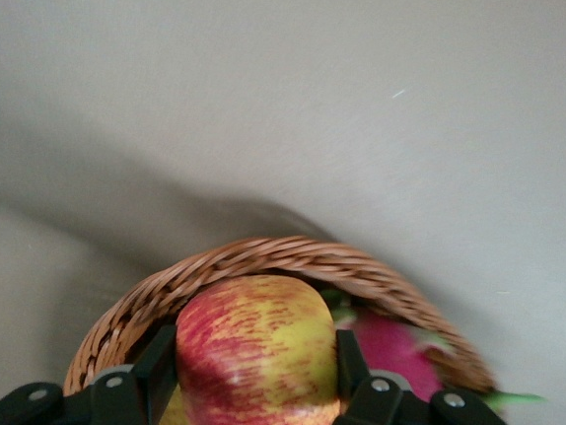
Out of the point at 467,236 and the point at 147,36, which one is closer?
the point at 147,36

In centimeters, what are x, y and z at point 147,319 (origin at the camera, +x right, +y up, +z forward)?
(-7.3, -5.8, 20.3)

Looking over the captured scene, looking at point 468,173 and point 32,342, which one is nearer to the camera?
point 32,342

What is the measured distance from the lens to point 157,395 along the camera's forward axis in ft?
0.43

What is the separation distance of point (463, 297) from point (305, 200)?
0.18 meters

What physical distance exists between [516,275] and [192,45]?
0.33 meters

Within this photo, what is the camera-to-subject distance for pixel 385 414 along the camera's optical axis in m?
0.10

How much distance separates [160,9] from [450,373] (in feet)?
0.99

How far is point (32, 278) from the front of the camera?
24.7 centimetres

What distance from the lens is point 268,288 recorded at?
0.15m

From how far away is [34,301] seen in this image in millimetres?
252

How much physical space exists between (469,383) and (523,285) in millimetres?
131

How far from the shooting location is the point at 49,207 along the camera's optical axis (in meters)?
0.24

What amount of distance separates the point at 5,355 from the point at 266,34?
0.28m

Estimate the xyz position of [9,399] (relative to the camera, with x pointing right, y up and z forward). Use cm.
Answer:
(-7.4, -5.0, 10.1)

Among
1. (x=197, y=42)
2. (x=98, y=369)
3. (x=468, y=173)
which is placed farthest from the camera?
(x=468, y=173)

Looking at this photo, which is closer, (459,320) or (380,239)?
(380,239)

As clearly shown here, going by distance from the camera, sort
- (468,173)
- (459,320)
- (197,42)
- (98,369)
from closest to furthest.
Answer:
(98,369) → (197,42) → (468,173) → (459,320)

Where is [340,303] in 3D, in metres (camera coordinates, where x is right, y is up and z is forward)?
(0.036, -0.057, 0.240)

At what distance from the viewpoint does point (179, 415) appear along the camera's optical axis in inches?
8.05

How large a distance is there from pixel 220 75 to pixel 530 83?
232 mm

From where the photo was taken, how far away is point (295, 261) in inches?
8.33

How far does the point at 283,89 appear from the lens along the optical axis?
0.812 feet
